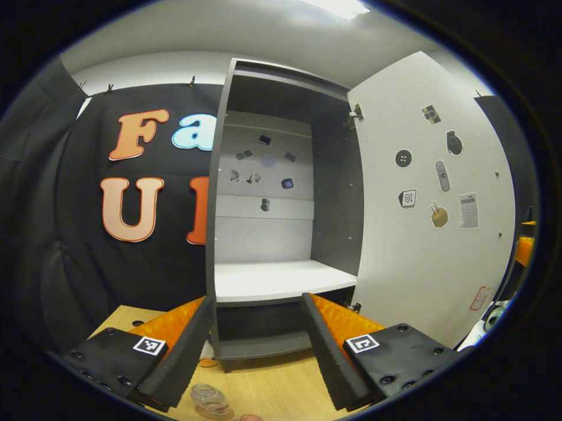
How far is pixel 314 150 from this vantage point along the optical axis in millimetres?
708

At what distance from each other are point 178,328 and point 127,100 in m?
1.243

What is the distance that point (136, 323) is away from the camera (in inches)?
17.71

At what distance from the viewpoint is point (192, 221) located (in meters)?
0.698

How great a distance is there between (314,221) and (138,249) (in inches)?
29.29

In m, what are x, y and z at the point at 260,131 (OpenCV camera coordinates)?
(-0.068, -0.346, 0.656)

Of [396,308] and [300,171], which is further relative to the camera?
[300,171]

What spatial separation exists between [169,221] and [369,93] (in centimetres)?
87.1

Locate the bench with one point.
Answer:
(285,389)

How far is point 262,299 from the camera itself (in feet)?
1.075

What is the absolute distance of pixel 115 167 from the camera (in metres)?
0.592

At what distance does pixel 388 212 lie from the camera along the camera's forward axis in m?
0.370

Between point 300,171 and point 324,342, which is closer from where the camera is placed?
point 324,342

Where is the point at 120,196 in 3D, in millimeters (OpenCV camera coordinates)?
(-695, -76, 594)

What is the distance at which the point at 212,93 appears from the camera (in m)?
0.805

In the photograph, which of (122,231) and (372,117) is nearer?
(372,117)

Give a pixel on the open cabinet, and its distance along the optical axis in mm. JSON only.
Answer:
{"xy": [267, 280], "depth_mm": 419}

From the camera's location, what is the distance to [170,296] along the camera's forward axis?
64.9 cm

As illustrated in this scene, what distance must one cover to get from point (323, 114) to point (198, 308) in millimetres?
738
